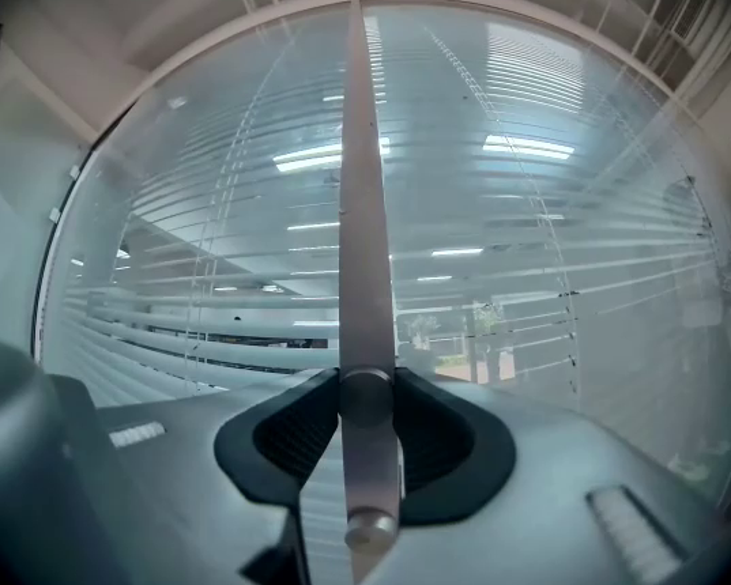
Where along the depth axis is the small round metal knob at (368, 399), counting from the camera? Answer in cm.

11.3

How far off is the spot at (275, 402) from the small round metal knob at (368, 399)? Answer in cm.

5.8

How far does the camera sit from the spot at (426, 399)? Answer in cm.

8.5

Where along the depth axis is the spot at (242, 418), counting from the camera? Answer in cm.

5.8

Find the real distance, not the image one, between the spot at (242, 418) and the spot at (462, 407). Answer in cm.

7.5

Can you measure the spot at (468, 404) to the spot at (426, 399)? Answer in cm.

2.1

